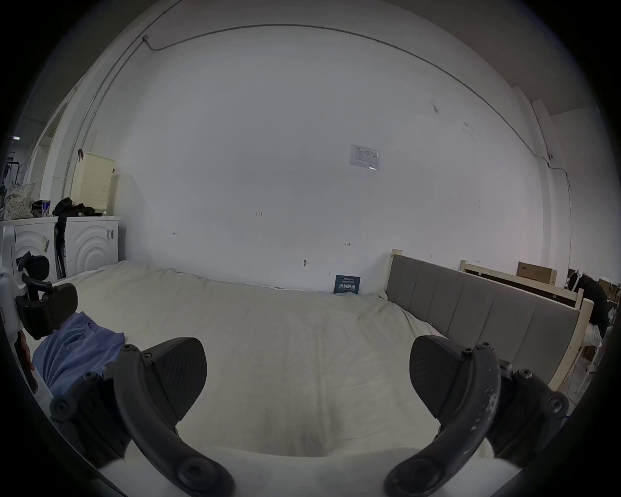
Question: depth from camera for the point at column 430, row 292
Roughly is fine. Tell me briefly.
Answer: 72 centimeters, roughly.

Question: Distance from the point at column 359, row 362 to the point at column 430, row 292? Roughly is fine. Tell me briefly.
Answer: I get 49 centimeters.

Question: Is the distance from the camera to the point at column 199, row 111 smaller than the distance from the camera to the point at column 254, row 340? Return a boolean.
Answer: false

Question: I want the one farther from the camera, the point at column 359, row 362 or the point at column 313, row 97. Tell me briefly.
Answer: The point at column 313, row 97, I'd say.

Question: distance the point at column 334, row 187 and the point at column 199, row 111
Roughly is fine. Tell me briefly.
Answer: Just about 128 centimeters.

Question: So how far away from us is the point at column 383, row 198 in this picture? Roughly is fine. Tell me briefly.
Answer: I'd say 122 centimeters.

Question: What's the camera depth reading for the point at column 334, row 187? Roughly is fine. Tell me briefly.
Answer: 118 centimeters or so.

